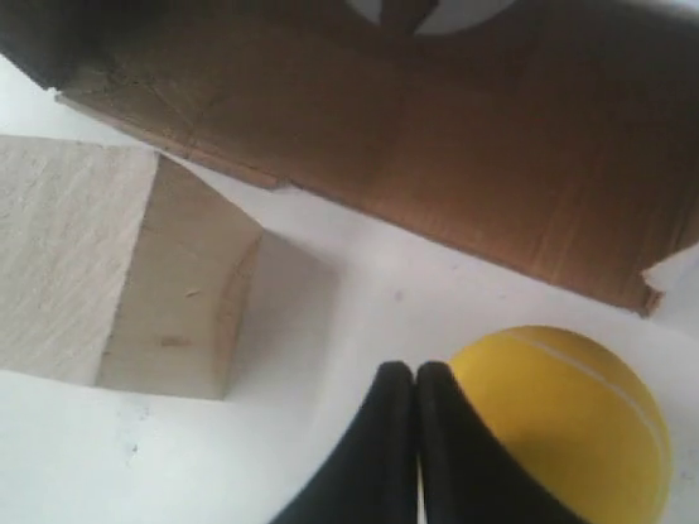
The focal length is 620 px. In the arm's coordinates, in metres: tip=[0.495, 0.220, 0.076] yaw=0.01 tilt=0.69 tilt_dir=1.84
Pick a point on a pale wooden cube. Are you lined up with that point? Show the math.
Pale wooden cube: at (120, 273)
Where the gripper would land if lowered straight down: (450, 462)
Offset right in the picture ≈ -0.078 m
Offset up in the picture ≈ 0.044 m
Picture right, in the arm's axes = (cos(yaw), sin(yaw)) = (cos(0.01), sin(0.01)) = (1.000, 0.010)
Picture up, in the arm's axes = (-sin(yaw), cos(yaw)) = (-0.010, 1.000)
Move = offset right × picture right + offset up × picture up = -0.078 × (1.000, 0.010) + 0.044 × (-0.010, 1.000) = (-0.078, 0.043) m
New position = tip + move = (0.495, 0.220) + (-0.078, 0.043) = (0.417, 0.263) m
Length of the move = √((-0.078)² + 0.043²) = 0.089 m
Lined up (within 0.02 m)? 0.089 ≥ 0.02, so no
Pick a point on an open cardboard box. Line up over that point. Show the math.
Open cardboard box: at (440, 138)
Where the gripper would land if lowered straight down: (450, 462)
Offset right in the picture ≈ -0.001 m
Offset up in the picture ≈ 0.105 m
Picture right, in the arm's axes = (cos(yaw), sin(yaw)) = (cos(0.01), sin(0.01)) = (1.000, 0.010)
Picture up, in the arm's axes = (-sin(yaw), cos(yaw)) = (-0.010, 1.000)
Move = offset right × picture right + offset up × picture up = -0.001 × (1.000, 0.010) + 0.105 × (-0.010, 1.000) = (-0.002, 0.105) m
New position = tip + move = (0.495, 0.220) + (-0.002, 0.105) = (0.493, 0.325) m
Length of the move = √((-0.002)² + 0.105²) = 0.105 m
Already lined up (within 0.02 m)? 0.105 ≥ 0.02, so no
